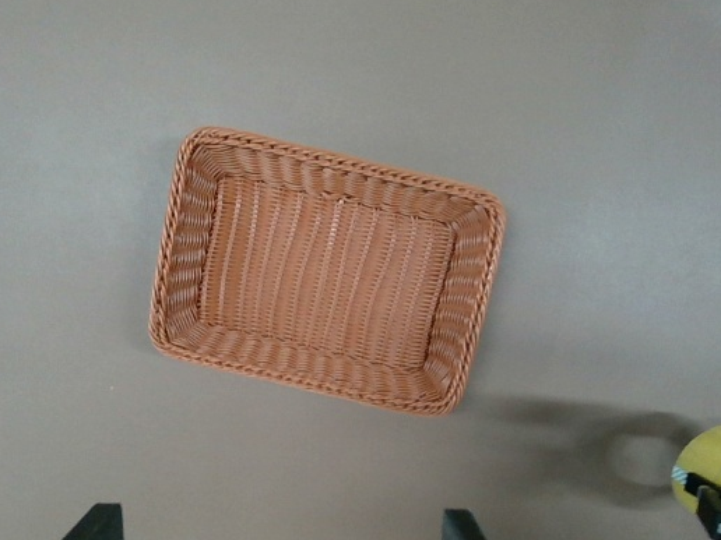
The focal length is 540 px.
1. Quick check: width of the brown wicker basket at <182, 258>? (in cm)
24.3 centimeters
2. Looking at this picture, how long is the brown wicker basket at <182, 258>? (in cm)
34.3 centimeters
3. What's the length of the vector from the brown wicker basket at <182, 258> to the tape at <717, 461>? (in cm)
55.9 centimeters
